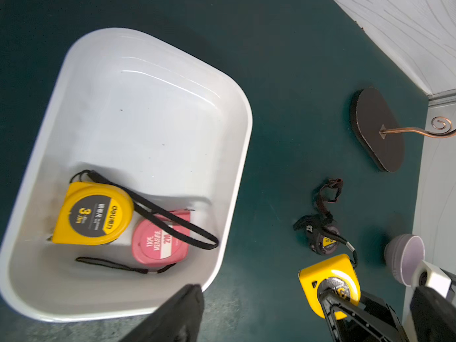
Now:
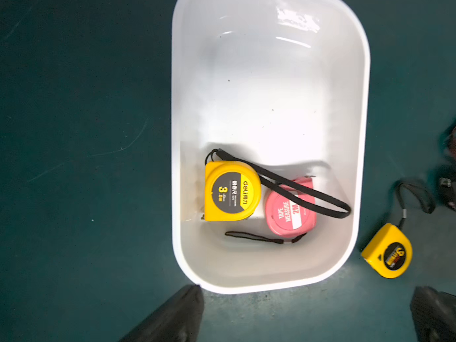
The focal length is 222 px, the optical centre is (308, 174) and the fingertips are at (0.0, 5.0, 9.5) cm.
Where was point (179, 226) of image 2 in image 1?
[13, 244]
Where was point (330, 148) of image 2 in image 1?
[214, 188]
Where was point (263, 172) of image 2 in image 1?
[139, 199]
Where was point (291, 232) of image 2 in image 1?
[158, 261]
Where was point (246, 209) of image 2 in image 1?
[109, 234]
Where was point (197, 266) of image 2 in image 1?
[26, 291]
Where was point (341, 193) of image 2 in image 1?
[214, 227]
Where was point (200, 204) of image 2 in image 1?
[50, 224]
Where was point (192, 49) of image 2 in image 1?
[84, 75]
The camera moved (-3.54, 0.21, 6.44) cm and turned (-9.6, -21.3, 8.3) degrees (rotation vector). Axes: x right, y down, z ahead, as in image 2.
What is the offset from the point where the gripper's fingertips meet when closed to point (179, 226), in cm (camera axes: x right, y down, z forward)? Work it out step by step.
Same point in image 1: (13, 244)
Lens distortion: small
Corrected for the turn = (13, 244) rotated by (9.6, 21.3, -8.3) degrees = (183, 214)
Shift in y = 214 - 226 = -12 px
Pixels from centre = 214 - 174 = 40 px
Depth = (focal length * move down - pixels from centre * move ahead) / shift = (222 * 0.21 - 40 * 6.44) / (-12) = (46.62 - 257.6) / (-12) = -210.98 / (-12) = 17.6 cm
Right of the camera: about -10.2 cm
Down from the camera: about 3.8 cm
From the fingertips = (right, down, depth) - fingertips = (-10.2, 3.8, 17.6) - (0.0, 5.0, 9.5) = (-10.2, -1.2, 8.1) cm
Between the fingers? no
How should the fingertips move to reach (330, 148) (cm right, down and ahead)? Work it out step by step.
Same point in image 1: (214, 188)
Lens distortion: small
Corrected for the turn = (214, 188) rotated by (9.6, 21.3, -8.3) degrees = (302, 157)
Shift in x = 302 - 330 = -28 px
Pixels from centre = 302 - 308 = -6 px
Depth = (focal length * move right - pixels from centre * move ahead) / shift = (222 * (-3.54) - (-6) * 6.44) / (-28) = (-785.88 - (-38.64)) / (-28) = -747.24 / (-28) = 26.7 cm
Right of the camera: about 2.7 cm
Down from the camera: about -2.9 cm
From the fingertips = (right, down, depth) - fingertips = (2.7, -2.9, 26.7) - (0.0, 5.0, 9.5) = (2.7, -7.9, 17.2) cm
Between the fingers? no
